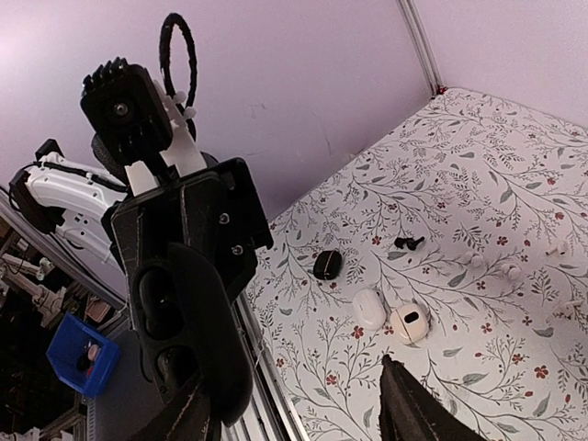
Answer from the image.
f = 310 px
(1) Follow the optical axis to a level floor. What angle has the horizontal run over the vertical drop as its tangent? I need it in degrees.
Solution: 53
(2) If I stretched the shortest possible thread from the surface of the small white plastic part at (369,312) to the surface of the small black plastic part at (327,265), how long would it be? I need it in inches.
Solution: 2.8
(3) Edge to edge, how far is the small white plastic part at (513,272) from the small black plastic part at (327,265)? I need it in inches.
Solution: 9.9
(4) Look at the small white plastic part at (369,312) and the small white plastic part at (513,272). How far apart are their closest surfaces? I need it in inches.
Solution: 6.7
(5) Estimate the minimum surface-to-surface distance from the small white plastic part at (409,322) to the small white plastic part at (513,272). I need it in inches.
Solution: 4.8
